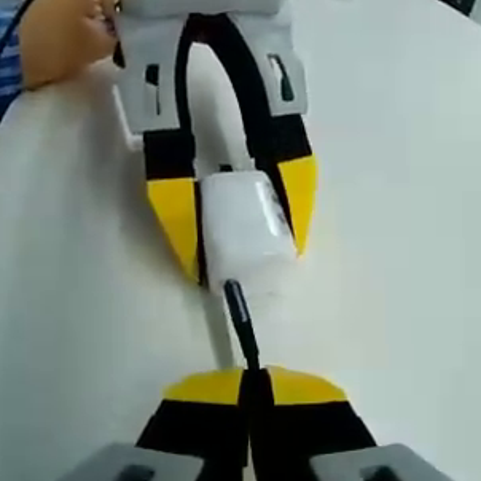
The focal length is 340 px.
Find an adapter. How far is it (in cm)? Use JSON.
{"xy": [249, 225], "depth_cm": 13.9}
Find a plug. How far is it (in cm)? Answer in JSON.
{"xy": [239, 312], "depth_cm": 13.1}
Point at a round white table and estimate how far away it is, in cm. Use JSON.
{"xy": [475, 249], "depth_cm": 18.8}
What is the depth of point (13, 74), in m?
0.220
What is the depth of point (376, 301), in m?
0.158
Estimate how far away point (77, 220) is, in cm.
16.6
